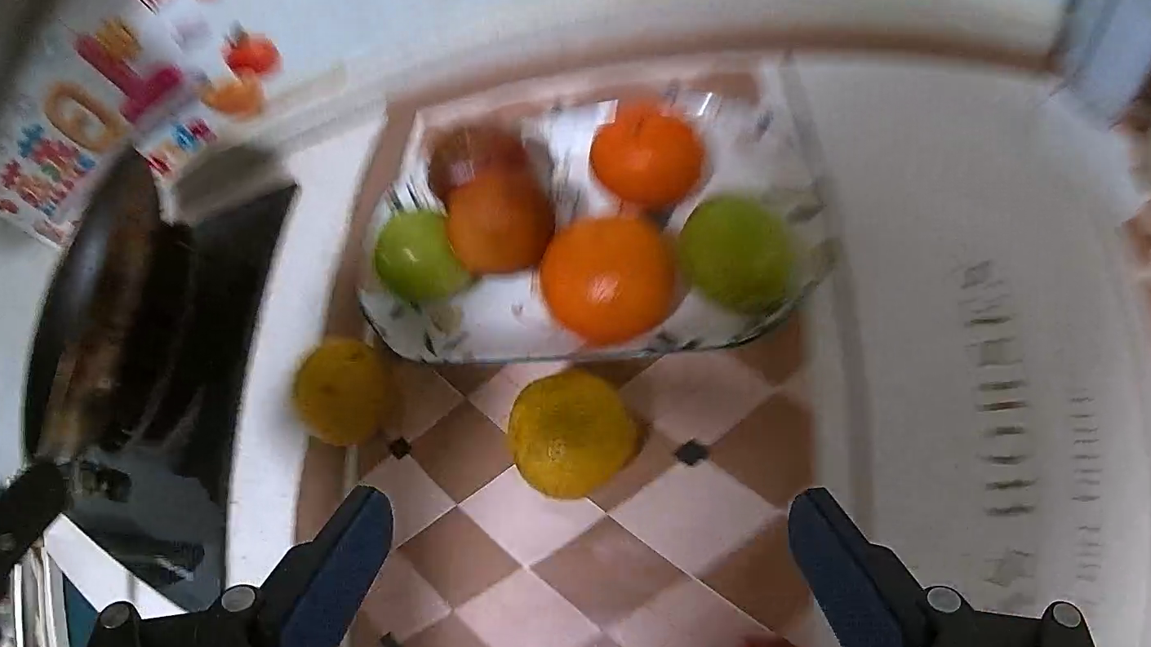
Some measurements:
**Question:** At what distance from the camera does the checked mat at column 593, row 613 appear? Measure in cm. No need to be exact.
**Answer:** 22 cm

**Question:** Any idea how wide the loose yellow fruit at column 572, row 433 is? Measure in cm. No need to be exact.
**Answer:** 6 cm

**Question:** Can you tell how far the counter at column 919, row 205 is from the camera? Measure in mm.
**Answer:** 239 mm

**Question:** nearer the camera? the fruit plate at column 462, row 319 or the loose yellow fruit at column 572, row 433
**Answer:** the loose yellow fruit

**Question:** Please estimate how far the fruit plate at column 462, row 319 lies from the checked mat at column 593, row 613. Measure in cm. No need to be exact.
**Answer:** 17 cm

